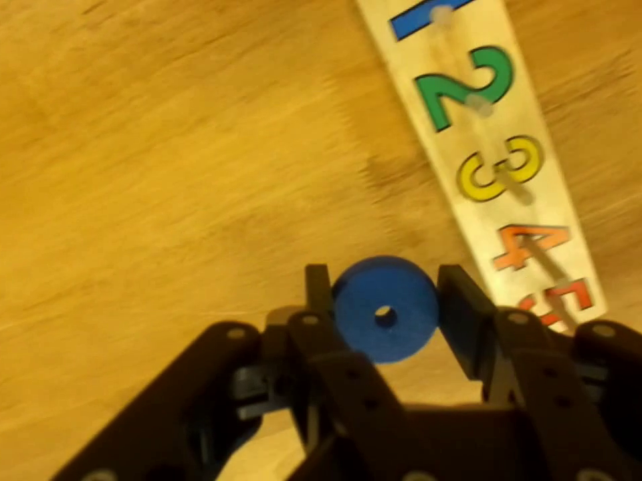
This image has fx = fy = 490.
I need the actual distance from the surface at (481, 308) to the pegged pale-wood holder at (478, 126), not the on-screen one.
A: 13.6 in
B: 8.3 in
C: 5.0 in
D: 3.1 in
C
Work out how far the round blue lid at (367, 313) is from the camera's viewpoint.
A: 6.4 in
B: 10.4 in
A
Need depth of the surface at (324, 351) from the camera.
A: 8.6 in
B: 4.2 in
B
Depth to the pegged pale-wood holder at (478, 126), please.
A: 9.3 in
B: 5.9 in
A
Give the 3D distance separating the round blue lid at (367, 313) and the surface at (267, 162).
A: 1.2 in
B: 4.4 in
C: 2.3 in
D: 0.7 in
B
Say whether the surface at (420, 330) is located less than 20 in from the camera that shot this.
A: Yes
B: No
A
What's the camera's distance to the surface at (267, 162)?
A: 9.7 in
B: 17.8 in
A
